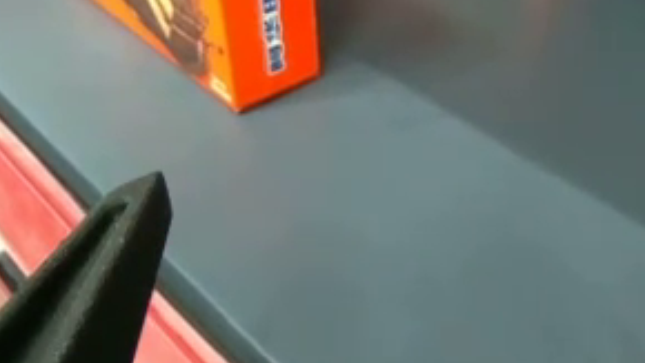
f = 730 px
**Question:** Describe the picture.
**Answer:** An orange box with a picture on its side sits on a grey surface with a red edge, and a black gripper finger shows at the lower left.

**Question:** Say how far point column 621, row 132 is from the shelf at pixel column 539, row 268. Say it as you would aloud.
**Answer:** seventy-eight millimetres

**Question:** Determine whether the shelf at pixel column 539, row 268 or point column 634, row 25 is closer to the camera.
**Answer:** the shelf at pixel column 539, row 268

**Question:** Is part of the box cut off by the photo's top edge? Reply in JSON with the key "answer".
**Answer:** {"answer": "yes"}

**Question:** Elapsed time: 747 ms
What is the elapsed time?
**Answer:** The elapsed time is 747 ms.

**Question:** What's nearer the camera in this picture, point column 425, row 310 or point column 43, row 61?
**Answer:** point column 425, row 310

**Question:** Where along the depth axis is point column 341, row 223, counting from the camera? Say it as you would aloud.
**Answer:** two hundred forty-seven millimetres

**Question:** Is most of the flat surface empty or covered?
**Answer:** Most of the flat surface is empty.

